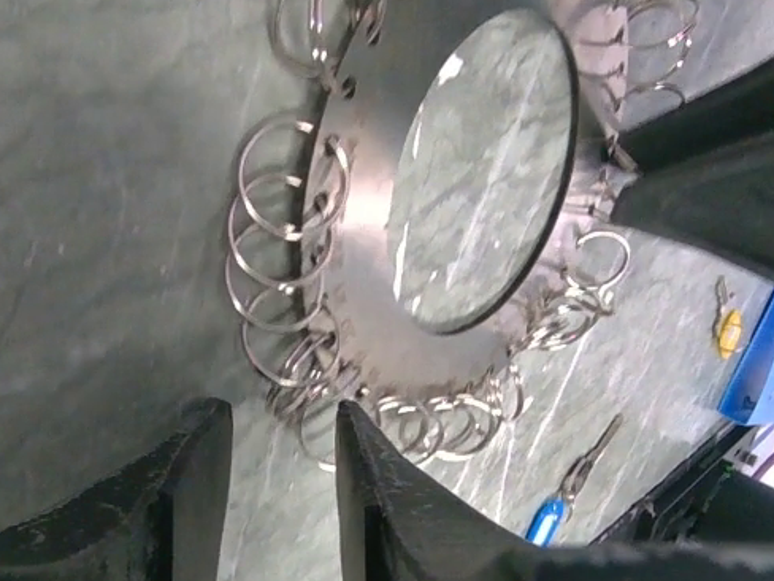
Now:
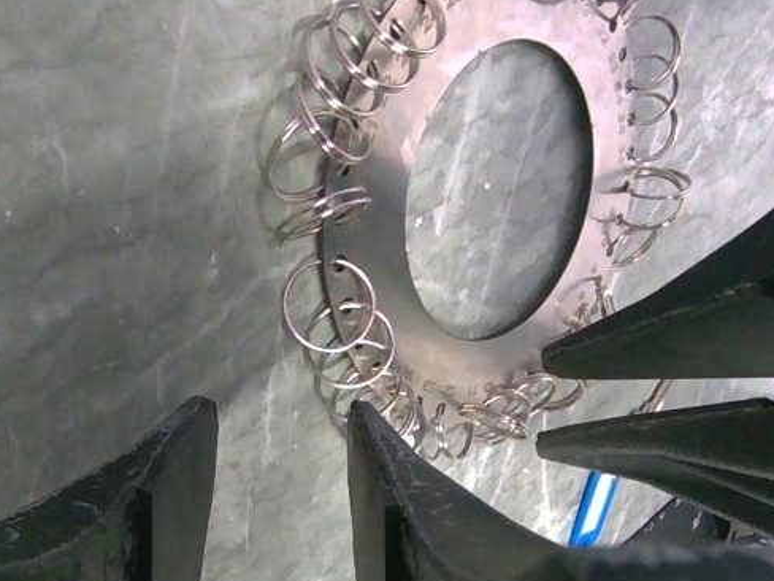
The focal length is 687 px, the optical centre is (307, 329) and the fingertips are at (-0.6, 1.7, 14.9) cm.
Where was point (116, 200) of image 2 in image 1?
[167, 240]
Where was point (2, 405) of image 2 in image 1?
[24, 443]
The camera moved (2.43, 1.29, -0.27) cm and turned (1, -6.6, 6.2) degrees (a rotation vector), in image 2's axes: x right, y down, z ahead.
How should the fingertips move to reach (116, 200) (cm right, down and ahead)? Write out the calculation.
Match in image 1: (167, 240)
Lens distortion: small
Without the rotation = (167, 240) rotated by (-1, 6.6, -6.2) degrees = (240, 265)
Parallax in x = 240 - 116 = 124 px
Pixels from centre = 240 - 307 = -67 px
Depth = (focal length * move right - pixels from centre * move ahead) / parallax = (687 * 2.43 - (-67) * (-0.27)) / 124 = (1669.41 - 18.09) / 124 = 1651.32 / 124 = 13.3 cm
Right of the camera = (x - centre x) * depth / focal length = (116 - 307) * 13.3 / 687 = -3.7 cm
Down from the camera = (y - centre y) * depth / focal length = (200 - 329) * 13.3 / 687 = -2.5 cm
Offset = (right, down, depth) - fingertips = (-3.7, -2.5, 13.3) - (-0.6, 1.7, 14.9) = (-3.1, -4.2, -1.6) cm
Would closing now pinch that exact spot? no
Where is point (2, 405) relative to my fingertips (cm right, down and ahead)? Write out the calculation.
Match in image 1: (24, 443)
Lens distortion: small
Without the rotation = (24, 443) rotated by (-1, 6.6, -6.2) degrees = (126, 475)
Parallax in x = 126 - 2 = 124 px
Pixels from centre = 126 - 307 = -181 px
Depth = (focal length * move right - pixels from centre * move ahead) / parallax = (687 * 2.43 - (-181) * (-0.27)) / 124 = (1669.41 - 48.87) / 124 = 1620.54 / 124 = 13.1 cm
Right of the camera = (x - centre x) * depth / focal length = (2 - 307) * 13.1 / 687 = -5.8 cm
Down from the camera = (y - centre y) * depth / focal length = (405 - 329) * 13.1 / 687 = 1.4 cm
Offset = (right, down, depth) - fingertips = (-5.8, 1.4, 13.1) - (-0.6, 1.7, 14.9) = (-5.2, -0.3, -1.8) cm
Would closing now pinch that exact spot? no
